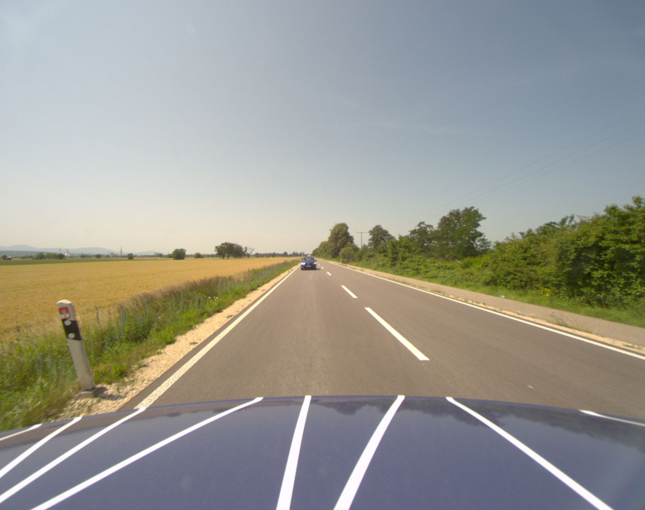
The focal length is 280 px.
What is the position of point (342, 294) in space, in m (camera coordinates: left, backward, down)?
(-0.81, -11.69, 1.66)

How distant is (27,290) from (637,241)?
96.7 ft

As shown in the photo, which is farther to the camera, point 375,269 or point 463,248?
point 463,248

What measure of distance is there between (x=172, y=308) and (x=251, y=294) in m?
5.70

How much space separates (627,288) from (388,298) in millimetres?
7010

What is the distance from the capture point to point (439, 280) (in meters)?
19.2

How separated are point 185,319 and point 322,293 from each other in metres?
6.00

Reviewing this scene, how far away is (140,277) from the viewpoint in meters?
27.5

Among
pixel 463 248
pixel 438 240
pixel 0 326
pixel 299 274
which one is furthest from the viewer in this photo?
pixel 438 240

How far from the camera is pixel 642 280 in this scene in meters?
8.52

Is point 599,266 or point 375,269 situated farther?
point 375,269

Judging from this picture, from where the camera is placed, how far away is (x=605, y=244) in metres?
9.02

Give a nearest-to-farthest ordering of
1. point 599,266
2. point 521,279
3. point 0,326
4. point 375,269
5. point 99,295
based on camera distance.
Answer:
1. point 0,326
2. point 599,266
3. point 521,279
4. point 99,295
5. point 375,269

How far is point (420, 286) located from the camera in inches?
675

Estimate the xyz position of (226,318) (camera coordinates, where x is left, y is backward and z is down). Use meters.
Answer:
(2.80, -7.78, 1.85)

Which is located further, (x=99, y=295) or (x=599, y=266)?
(x=99, y=295)

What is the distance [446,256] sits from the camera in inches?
2404

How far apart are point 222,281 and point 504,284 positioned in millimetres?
13889

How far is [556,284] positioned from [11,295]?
89.6ft

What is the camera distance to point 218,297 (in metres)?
11.0

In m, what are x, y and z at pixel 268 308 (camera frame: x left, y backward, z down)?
(1.81, -8.87, 1.74)

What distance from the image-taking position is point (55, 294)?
1535cm

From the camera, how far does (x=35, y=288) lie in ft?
59.4
